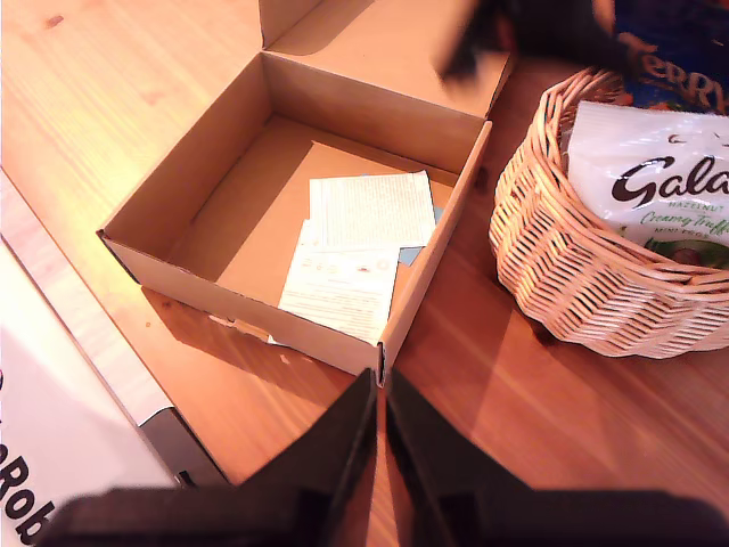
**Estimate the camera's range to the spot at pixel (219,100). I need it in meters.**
0.377 meters

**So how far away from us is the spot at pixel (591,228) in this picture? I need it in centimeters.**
26.7 centimeters

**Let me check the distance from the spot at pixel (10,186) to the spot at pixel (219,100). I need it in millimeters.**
202 millimeters

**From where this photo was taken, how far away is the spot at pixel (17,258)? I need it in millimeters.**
393 millimeters

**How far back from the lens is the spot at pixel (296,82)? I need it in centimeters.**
42.3 centimeters

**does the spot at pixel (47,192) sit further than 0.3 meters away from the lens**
Yes

